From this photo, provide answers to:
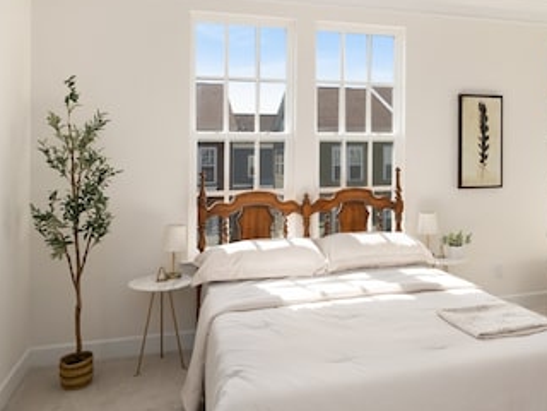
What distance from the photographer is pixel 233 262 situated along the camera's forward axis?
3.54 metres

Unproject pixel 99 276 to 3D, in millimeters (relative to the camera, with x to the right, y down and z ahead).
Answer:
(-1221, 493, 3989)

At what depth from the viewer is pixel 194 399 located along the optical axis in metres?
2.95

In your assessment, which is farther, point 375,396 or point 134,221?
point 134,221

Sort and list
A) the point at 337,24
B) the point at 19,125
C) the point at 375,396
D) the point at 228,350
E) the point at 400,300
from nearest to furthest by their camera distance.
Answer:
the point at 375,396 → the point at 228,350 → the point at 400,300 → the point at 19,125 → the point at 337,24

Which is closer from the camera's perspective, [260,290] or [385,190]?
[260,290]

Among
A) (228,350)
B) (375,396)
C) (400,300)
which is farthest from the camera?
(400,300)

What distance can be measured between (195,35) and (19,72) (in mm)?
1249

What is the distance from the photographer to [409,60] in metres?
4.30

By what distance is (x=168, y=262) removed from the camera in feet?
13.3

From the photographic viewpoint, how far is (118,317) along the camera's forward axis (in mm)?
4053

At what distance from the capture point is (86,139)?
344 cm

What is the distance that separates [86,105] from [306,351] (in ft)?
8.31

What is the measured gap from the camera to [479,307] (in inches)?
106

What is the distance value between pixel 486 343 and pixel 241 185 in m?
2.40

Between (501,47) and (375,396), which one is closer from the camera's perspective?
(375,396)

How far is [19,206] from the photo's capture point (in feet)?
11.9

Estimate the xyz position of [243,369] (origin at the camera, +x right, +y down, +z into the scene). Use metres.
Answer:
(-0.11, 0.65, 2.19)

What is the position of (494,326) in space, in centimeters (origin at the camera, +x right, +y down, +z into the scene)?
(105, 57, 240)

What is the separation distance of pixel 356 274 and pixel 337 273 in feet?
0.53

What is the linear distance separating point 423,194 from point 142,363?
256cm

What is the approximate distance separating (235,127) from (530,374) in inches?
111

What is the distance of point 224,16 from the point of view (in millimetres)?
4023
